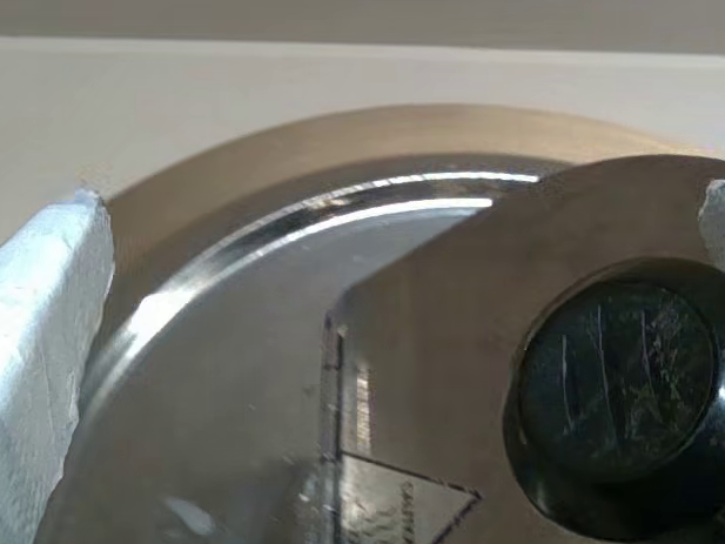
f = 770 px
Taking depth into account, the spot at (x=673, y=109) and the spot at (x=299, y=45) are fifteen centimetres apart.
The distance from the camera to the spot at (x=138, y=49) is twenty-nine centimetres.
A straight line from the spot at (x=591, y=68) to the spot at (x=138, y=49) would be eighteen centimetres long.
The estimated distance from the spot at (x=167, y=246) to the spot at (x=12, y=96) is ten centimetres.
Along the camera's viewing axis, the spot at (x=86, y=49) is twenty-nine centimetres out.
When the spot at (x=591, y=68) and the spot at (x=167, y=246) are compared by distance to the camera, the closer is the spot at (x=167, y=246).
